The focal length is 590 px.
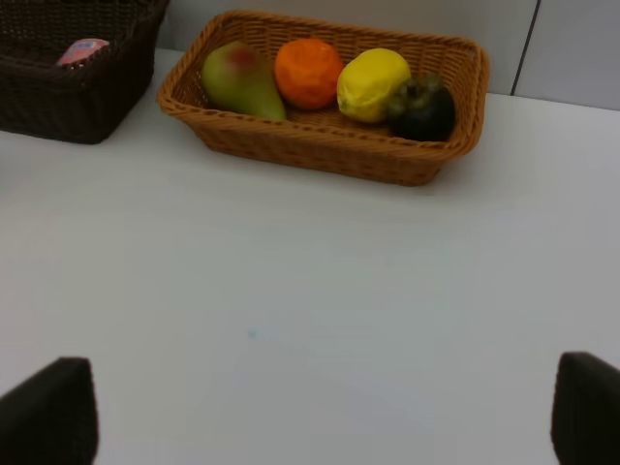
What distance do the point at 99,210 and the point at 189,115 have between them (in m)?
0.115

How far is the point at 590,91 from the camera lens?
64.2 cm

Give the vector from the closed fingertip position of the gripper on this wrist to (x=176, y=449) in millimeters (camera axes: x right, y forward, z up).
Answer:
(-90, 263, -108)

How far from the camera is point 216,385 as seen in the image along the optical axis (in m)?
0.414

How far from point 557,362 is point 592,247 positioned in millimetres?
130

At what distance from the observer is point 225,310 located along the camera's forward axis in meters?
0.457

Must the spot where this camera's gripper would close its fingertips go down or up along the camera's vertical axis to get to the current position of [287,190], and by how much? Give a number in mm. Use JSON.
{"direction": "up", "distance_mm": 71}

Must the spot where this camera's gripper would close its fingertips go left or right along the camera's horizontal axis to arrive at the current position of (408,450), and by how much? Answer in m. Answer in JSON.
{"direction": "right", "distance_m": 0.059}

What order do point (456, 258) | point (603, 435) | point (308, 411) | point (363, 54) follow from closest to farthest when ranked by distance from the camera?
point (603, 435) < point (308, 411) < point (456, 258) < point (363, 54)

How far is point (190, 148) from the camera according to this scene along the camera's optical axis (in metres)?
0.585

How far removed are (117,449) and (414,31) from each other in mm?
501

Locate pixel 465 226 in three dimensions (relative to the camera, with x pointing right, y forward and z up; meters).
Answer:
(0.135, 0.525, 0.008)

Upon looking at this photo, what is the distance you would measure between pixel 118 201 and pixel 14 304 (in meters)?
0.125

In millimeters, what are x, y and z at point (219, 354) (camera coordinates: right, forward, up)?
(-68, 430, -87)

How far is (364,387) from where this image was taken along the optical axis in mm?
415

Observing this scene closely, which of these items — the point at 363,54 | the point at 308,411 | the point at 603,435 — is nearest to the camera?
the point at 603,435

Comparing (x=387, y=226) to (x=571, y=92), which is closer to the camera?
(x=387, y=226)

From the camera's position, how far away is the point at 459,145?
497 mm

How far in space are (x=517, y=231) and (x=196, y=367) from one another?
29.9cm

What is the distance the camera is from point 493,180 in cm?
56.6

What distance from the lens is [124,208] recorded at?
526 millimetres

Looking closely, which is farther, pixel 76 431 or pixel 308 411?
pixel 308 411

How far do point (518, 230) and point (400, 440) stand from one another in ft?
0.754

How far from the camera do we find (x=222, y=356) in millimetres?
430

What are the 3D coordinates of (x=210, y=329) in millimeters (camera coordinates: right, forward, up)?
(-77, 444, -71)

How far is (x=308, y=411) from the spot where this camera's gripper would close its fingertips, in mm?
296

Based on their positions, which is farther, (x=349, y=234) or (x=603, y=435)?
(x=349, y=234)
